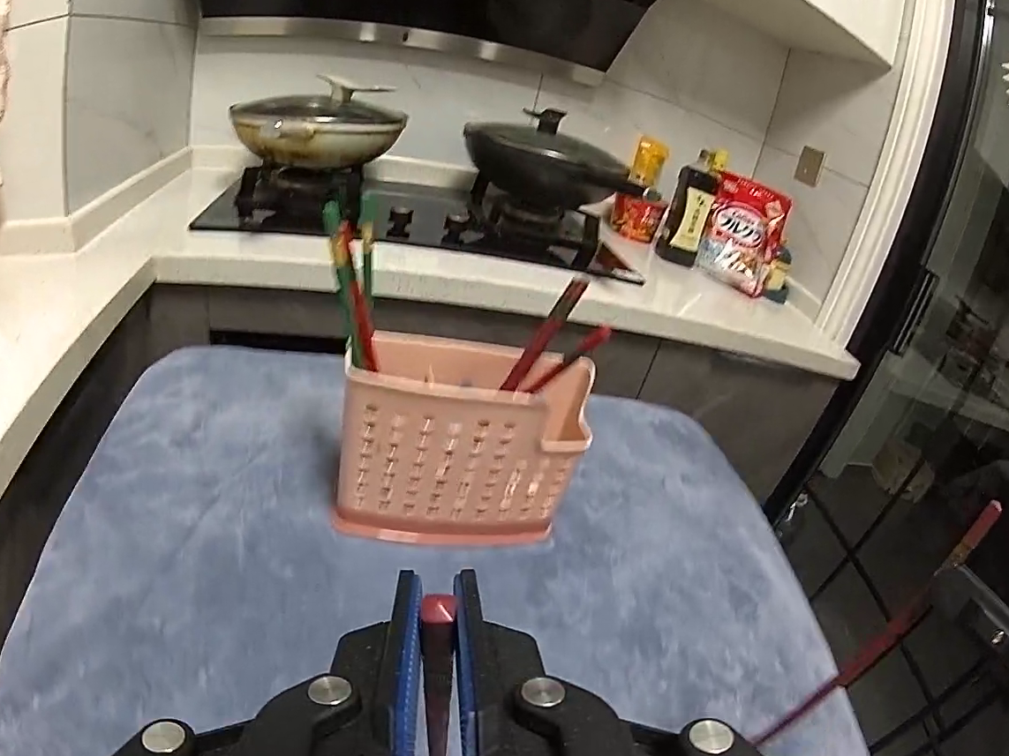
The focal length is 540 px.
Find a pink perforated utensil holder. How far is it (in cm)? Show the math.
Location: (447, 458)
Edge pixels: (343, 432), (585, 453)
Size in the image = √((585 − 343)² + (453 − 432)²) = 243 px
Actual size ≈ 17.8 cm
Distance from the camera = focal length × actual size / size in the image = 540 × 17.8 / 243 = 39.6 cm
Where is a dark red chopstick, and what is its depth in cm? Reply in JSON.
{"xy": [575, 291], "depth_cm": 38.4}
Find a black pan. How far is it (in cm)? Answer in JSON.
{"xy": [545, 168], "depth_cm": 81.2}
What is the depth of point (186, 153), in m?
1.004
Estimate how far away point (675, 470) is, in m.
0.578
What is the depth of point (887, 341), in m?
0.871
